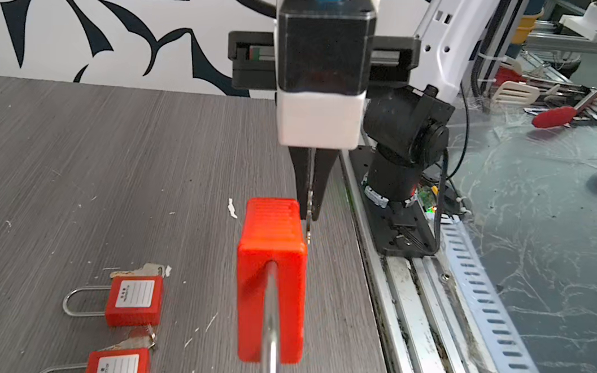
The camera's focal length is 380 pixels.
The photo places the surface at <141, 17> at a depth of 652mm.
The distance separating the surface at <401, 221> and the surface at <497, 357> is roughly 159mm.
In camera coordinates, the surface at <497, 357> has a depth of 364mm.
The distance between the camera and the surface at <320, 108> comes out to 134mm.
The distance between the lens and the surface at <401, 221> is 465mm.
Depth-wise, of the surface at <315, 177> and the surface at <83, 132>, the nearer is the surface at <315, 177>.
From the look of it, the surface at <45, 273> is 355mm from the camera.
